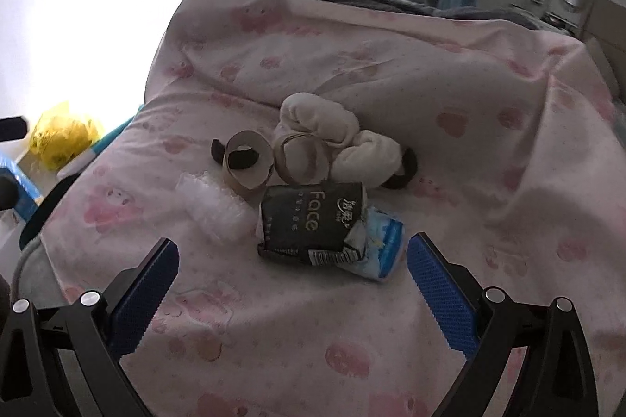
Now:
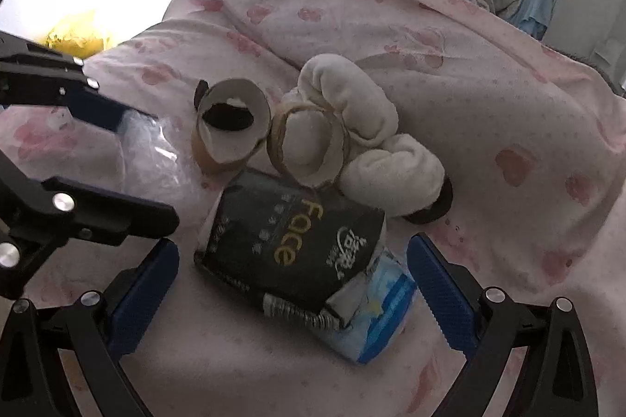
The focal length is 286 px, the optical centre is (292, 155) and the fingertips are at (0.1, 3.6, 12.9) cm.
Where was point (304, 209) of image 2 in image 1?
[314, 196]
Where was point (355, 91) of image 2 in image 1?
[322, 114]
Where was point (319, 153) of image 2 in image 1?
[311, 162]
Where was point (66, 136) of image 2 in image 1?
[132, 207]
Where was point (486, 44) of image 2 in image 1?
[406, 41]
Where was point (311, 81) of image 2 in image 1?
[289, 116]
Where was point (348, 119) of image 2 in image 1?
[323, 133]
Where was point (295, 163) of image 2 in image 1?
[298, 173]
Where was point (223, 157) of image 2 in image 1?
[251, 185]
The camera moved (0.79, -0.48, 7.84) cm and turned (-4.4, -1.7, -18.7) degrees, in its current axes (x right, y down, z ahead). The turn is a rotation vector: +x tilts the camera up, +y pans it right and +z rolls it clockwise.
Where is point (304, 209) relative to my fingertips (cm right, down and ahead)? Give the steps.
In image 1: (314, 196)
Lens distortion: small
Corrected for the turn = (314, 196) rotated by (4.4, 1.7, 18.7) degrees = (311, 180)
Shift in y = 180 - 209 = -29 px
Pixels from centre = 180 - 155 = 25 px
Depth = (focal length × move down - pixels from centre × move ahead) / shift = (286 × (-0.48) - 25 × 7.84) / (-29) = (-137.28 - 196) / (-29) = -333.28 / (-29) = 11.5 cm
Right of the camera = (x - centre x) × depth / focal length = (304 - 292) × 11.5 / 286 = 0.5 cm
Down from the camera = (y - centre y) × depth / focal length = (209 - 155) × 11.5 / 286 = 2.2 cm
Offset = (right, down, depth) - fingertips = (0.5, 2.2, 11.5) - (0.1, 3.6, 12.9) = (0.4, -1.4, -1.4) cm
Between the fingers? maybe
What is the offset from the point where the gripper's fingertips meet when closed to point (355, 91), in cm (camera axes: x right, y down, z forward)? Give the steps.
In image 1: (322, 114)
Lens distortion: too large to triangulate
Depth by eye ≈ 16.4 cm
Right of the camera ≈ 3.7 cm
Down from the camera ≈ -3.8 cm
Offset = (right, down, depth) - fingertips = (3.7, -3.8, 16.4) - (0.1, 3.6, 12.9) = (3.6, -7.4, 3.5) cm
Between the fingers? no
